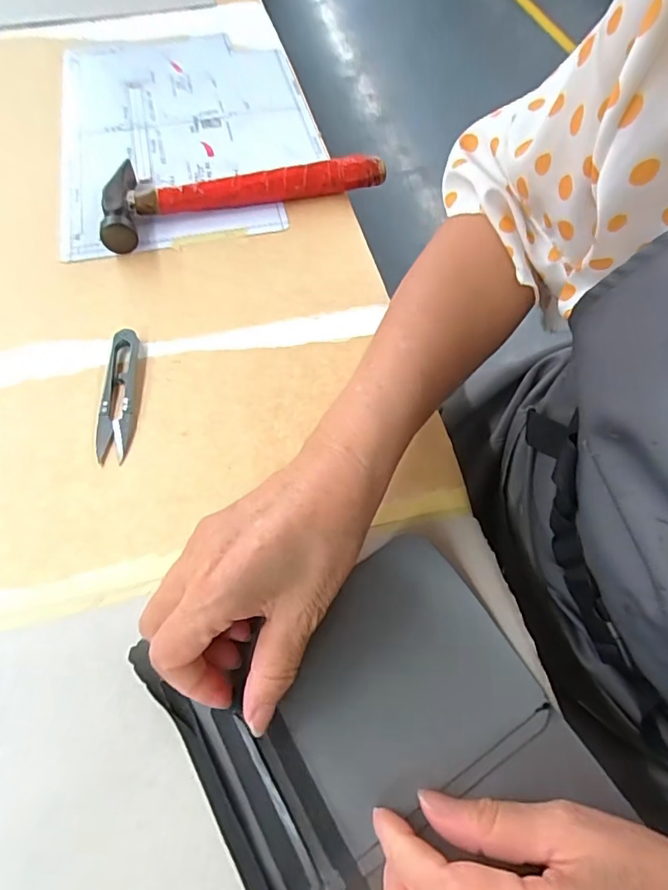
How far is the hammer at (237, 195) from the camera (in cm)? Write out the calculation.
Edge pixels: (99, 233), (379, 157)
Actual size across the view ≈ 25.8 cm
Size in the image = sqrt((379 - 99)^2 + (233 - 157)^2) = 290 px
Focal length ≈ 530 px
Depth = focal length * actual size / size in the image = 530 * 25.8 / 290 = 47.2 cm
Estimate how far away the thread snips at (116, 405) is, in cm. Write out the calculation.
Edge pixels: (123, 329), (103, 465)
Actual size across the view ≈ 9.3 cm
Size in the image = sqrt((123 - 103)^2 + (465 - 329)^2) = 137 px
Depth = focal length * actual size / size in the image = 530 * 9.3 / 137 = 36.0 cm
